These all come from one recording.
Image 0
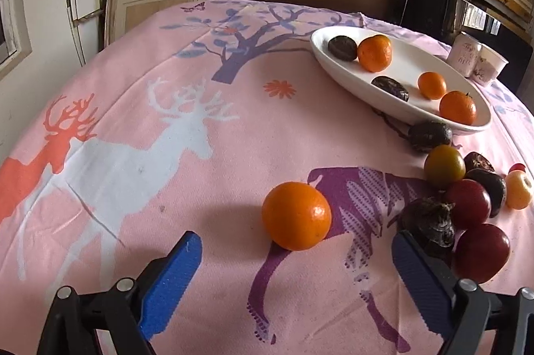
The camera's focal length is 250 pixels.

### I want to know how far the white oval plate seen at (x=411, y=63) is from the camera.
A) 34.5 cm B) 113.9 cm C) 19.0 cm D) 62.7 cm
A) 34.5 cm

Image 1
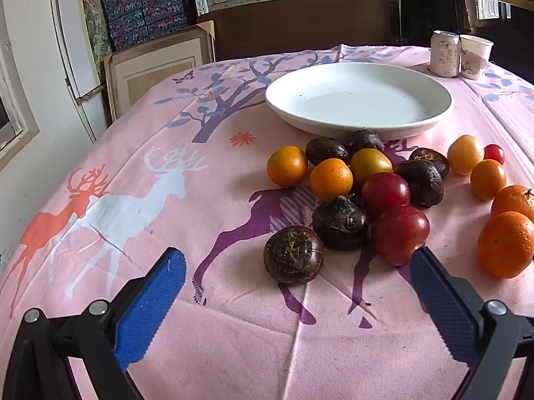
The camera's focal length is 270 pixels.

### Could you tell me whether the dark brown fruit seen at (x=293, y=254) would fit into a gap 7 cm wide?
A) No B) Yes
B) Yes

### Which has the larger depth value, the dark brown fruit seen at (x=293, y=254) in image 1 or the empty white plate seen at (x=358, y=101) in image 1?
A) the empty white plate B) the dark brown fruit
A) the empty white plate

